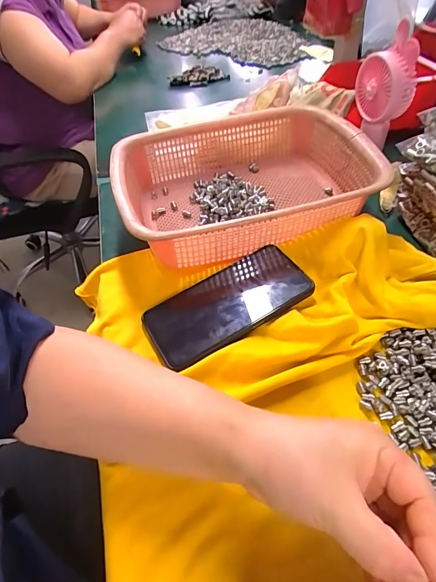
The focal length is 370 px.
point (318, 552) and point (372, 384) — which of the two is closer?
point (318, 552)

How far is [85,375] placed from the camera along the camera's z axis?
24.8cm

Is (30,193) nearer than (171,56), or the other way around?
(171,56)

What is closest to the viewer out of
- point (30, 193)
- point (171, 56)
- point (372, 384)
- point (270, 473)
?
point (270, 473)

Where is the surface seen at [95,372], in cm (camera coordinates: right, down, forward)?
(-8.3, 5.5, 24.9)

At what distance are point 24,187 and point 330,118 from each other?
2.920 ft

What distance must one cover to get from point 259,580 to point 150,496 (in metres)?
0.089

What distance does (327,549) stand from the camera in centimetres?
23.6

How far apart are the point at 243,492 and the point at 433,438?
151mm

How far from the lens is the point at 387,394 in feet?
1.006

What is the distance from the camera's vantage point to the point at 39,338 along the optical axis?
26.4cm

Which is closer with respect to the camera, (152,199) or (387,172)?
(387,172)

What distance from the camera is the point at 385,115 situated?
17.58 inches

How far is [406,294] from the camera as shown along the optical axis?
351 mm

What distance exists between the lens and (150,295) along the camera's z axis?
15.13 inches

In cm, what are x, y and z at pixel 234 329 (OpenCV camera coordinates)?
(1.5, 3.6, 34.2)

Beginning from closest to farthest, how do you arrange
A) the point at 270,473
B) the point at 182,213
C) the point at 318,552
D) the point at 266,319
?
the point at 270,473
the point at 318,552
the point at 266,319
the point at 182,213

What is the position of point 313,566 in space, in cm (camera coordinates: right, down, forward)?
(6.1, 17.5, 23.3)

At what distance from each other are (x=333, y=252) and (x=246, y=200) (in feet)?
0.486

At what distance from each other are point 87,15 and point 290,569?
4.657ft

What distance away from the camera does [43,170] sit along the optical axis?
92.9cm

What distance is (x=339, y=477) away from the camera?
0.188 metres

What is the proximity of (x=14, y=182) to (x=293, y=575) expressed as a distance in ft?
3.613
